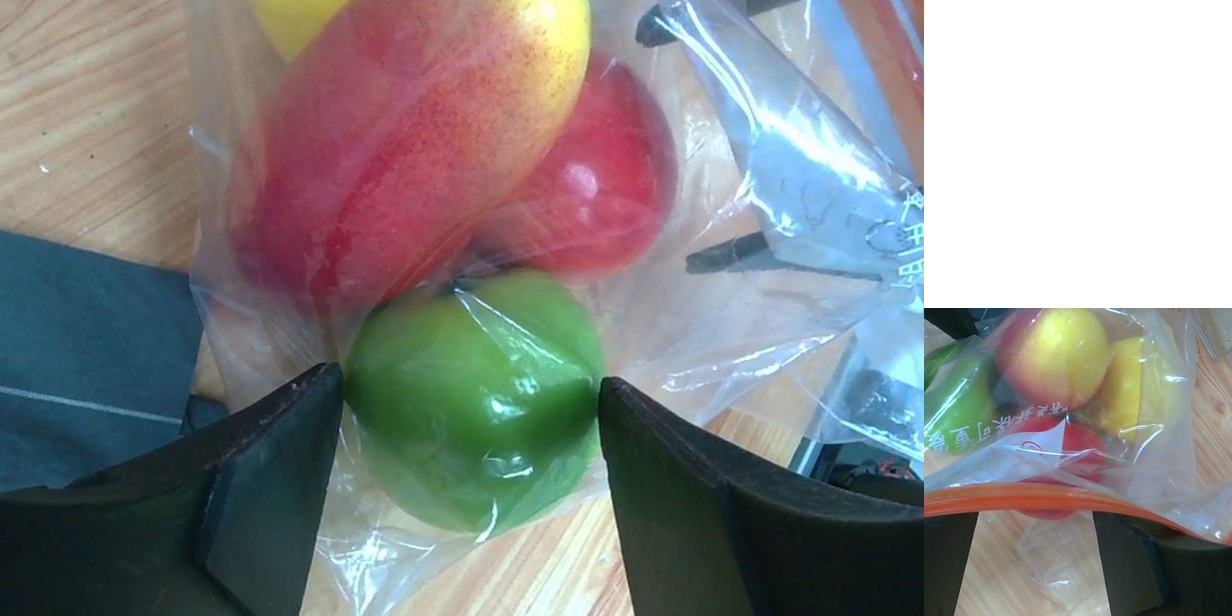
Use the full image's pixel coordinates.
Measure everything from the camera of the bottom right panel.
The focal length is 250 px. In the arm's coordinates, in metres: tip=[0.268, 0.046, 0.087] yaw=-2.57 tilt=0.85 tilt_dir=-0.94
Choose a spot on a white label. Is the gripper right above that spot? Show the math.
White label: at (1051, 441)
Going straight down, the gripper lands at: (1044, 480)
Error right in the picture ≈ 0.011 m
Error up in the picture ≈ 0.030 m
Picture right, in the arm's axes = (cos(yaw), sin(yaw)) = (cos(-2.57), sin(-2.57)) = (-0.841, -0.541)
Picture up, in the arm's axes = (-sin(yaw), cos(yaw)) = (0.541, -0.841)
Move = error right × picture right + error up × picture up = 0.011 × (-0.841, -0.541) + 0.030 × (0.541, -0.841) = (0.007, -0.031) m
New position = tip + move = (0.268, 0.046) + (0.007, -0.031) = (0.275, 0.015) m
Distance to move = √(0.007² + (-0.031)²) = 0.032 m
Lined up (within 0.02 m)? 0.032 ≥ 0.02, so no
